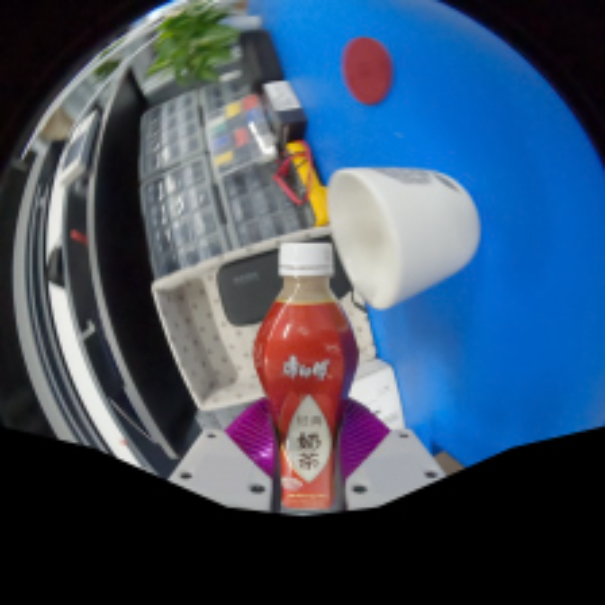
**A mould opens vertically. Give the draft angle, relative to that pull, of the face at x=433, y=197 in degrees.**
7 degrees

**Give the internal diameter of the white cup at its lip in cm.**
8.3 centimetres

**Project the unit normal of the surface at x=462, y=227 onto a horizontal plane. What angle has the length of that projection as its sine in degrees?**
82 degrees

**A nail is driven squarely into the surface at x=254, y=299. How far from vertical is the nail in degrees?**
89 degrees

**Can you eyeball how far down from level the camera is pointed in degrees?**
5 degrees

